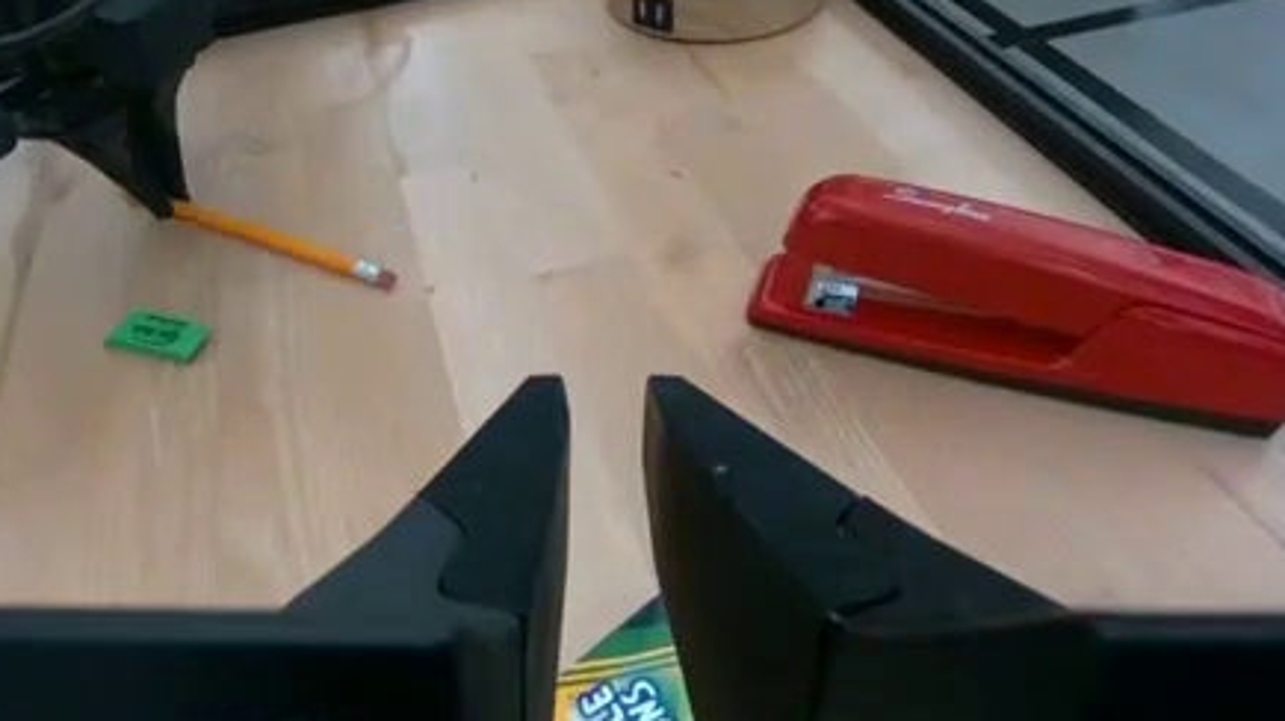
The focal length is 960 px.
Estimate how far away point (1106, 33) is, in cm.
209.8
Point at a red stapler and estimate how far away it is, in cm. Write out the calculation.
Position in the image: (1026, 296)
Edge pixels: (1017, 385), (1057, 215)
Size in the image = sqrt((1057 - 1017)^2 + (385 - 215)^2) = 175 px
True size: about 6.2 cm
Depth = focal length * true size / size in the image = 960 * 6.2 / 175 = 34.0 cm
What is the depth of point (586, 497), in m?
0.336
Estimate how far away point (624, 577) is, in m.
0.311
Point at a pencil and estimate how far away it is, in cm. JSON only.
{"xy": [285, 243], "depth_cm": 45.9}
